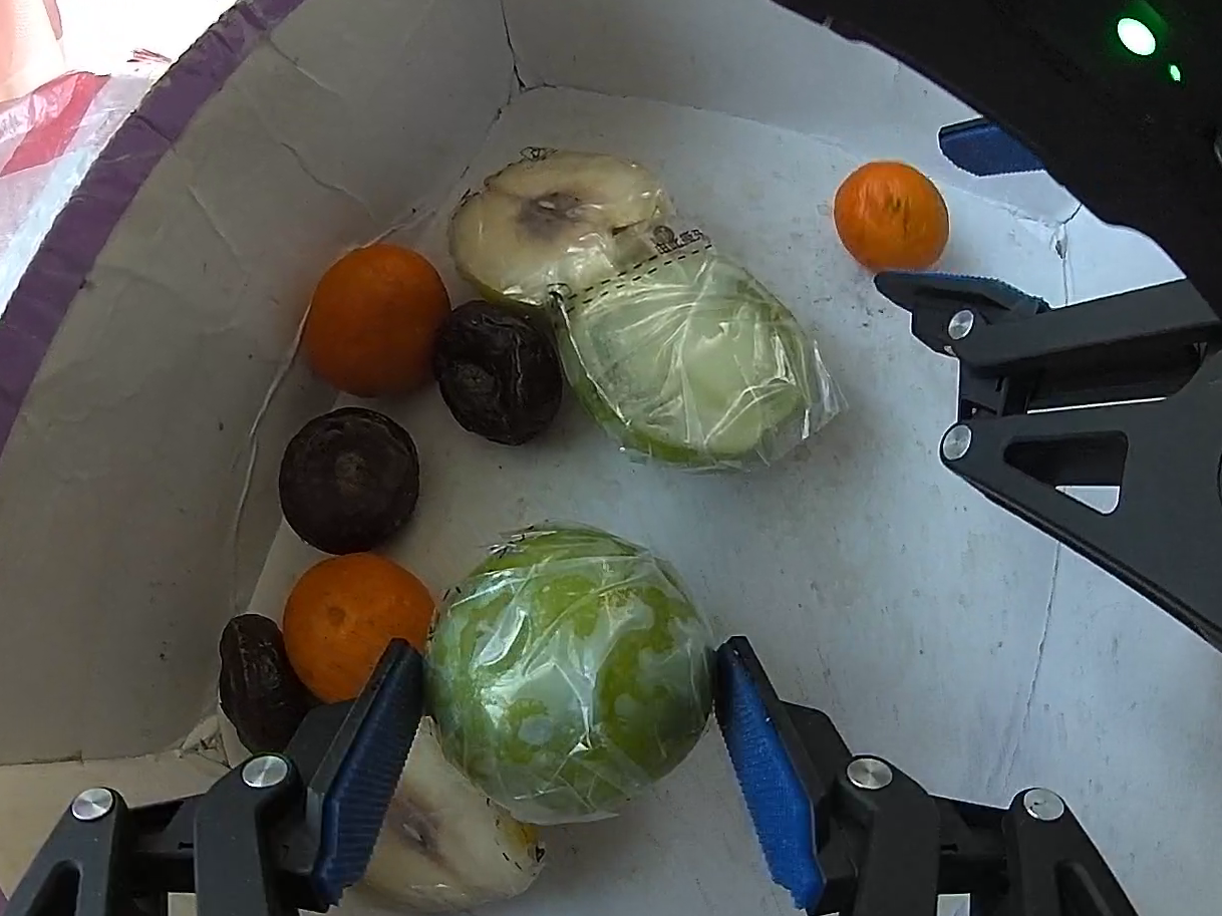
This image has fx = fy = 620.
Prompt: Sweeping your eyes across this photo in one direction, from which side, right or left, should you start so that the dark fruit at pixel x=256, y=682 is seen before the green wrapped fruit at pixel x=567, y=672?
Response: left

Prompt: If you're looking at the orange at pixel x=356, y=627 in the image and want to look at the green wrapped fruit at pixel x=567, y=672 next, which way do you shift your gaze, right or left?
Response: right

